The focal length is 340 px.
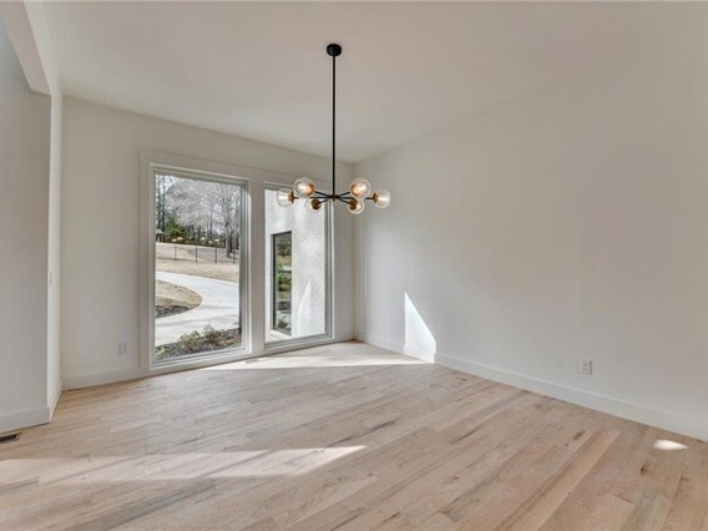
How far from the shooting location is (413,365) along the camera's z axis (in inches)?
161

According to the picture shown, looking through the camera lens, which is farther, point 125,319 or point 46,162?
point 125,319

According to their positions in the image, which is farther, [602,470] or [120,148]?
[120,148]

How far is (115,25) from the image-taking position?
2.48 m

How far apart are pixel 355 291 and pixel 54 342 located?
3.56 meters

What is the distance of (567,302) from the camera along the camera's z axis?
9.71 feet

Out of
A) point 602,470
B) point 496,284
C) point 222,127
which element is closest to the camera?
point 602,470

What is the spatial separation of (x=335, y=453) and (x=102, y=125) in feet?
12.6

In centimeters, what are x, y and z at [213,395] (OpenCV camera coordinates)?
(-130, 122, 328)

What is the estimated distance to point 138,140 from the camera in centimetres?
380

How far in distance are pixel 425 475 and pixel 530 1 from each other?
2975 millimetres

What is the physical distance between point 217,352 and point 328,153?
3.09 m

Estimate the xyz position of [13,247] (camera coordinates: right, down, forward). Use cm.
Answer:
(-250, -13, 266)

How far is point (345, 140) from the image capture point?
177 inches

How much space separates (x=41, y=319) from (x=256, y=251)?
85.6 inches

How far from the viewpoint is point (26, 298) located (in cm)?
270

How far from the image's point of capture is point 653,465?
1997mm

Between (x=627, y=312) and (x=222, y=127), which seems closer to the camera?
(x=627, y=312)

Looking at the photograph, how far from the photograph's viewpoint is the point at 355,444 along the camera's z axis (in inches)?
92.5

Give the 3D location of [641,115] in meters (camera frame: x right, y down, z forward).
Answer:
(2.21, -1.15, 2.53)

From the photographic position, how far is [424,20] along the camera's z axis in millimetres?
2314

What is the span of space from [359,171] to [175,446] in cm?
425

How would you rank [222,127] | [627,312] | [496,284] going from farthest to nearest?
[222,127], [496,284], [627,312]
